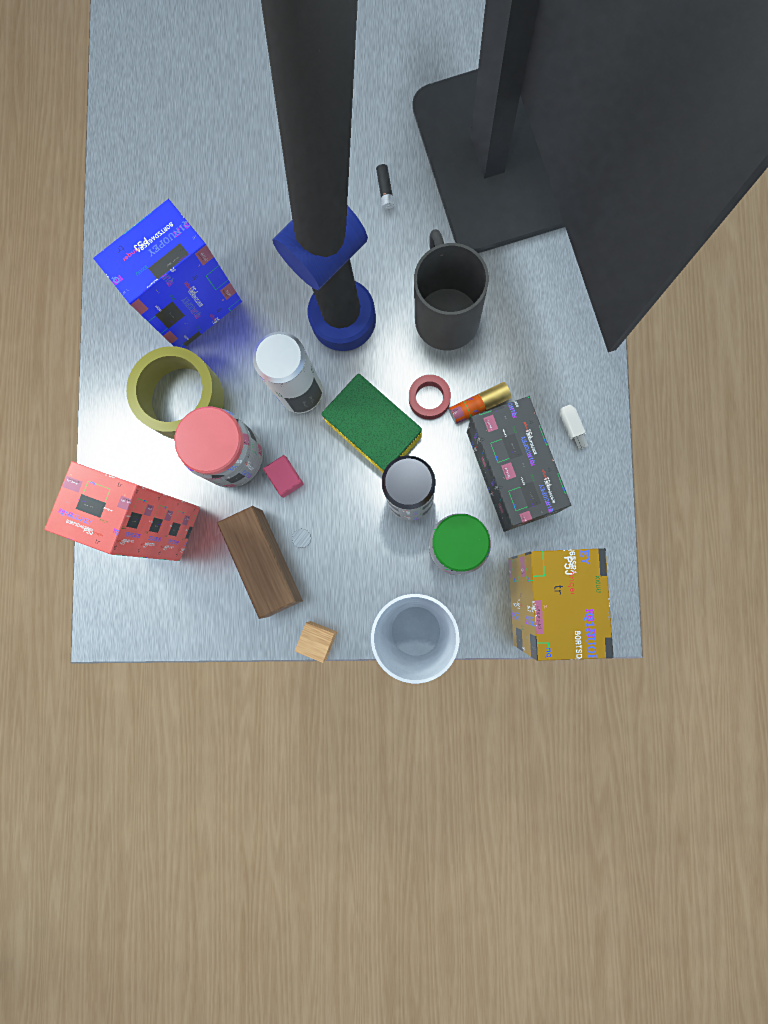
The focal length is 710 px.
range the plug at (574, 426) to the battery at (385, 186)	36 centimetres
the block at (259, 562) ↔ the can at (288, 371) distance	21 centimetres
the plug at (574, 426) z distance from camera	81 centimetres
pixel (228, 11) to pixel (346, 423) dist	56 centimetres
the block at (259, 562) camera depth	77 centimetres
camera-nearest of pixel (436, 557) and the battery at (385, 186)	pixel (436, 557)
deeper of pixel (228, 11) and the can at (288, 371)	pixel (228, 11)
pixel (590, 587) z-depth	64 centimetres
